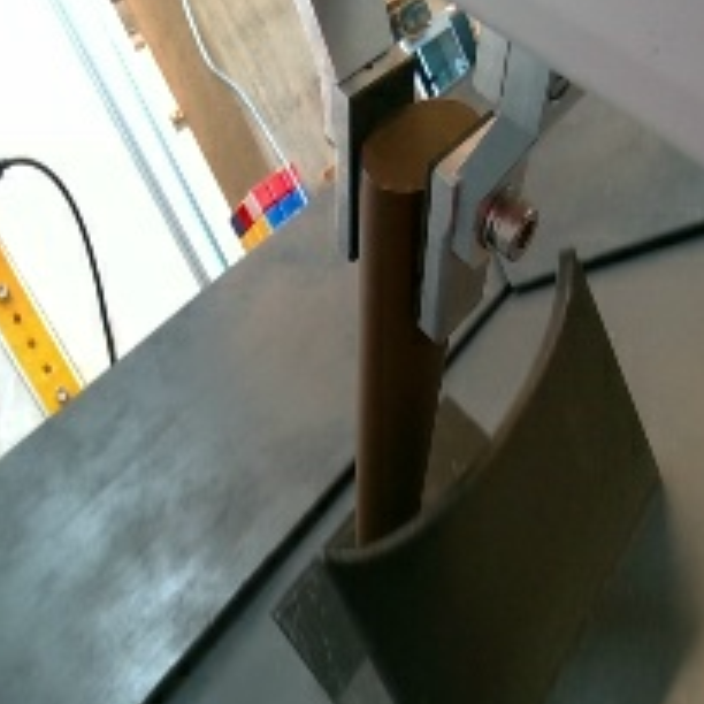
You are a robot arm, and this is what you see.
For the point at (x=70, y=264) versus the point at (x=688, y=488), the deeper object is the point at (x=70, y=264).
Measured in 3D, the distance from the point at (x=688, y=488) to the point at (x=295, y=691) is 17.8 cm.
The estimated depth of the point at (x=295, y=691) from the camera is 24.6 cm.
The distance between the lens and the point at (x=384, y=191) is 12.1 cm.
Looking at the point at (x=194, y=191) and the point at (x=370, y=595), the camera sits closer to the point at (x=370, y=595).
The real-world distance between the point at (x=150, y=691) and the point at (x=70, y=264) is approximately 33.6 cm.
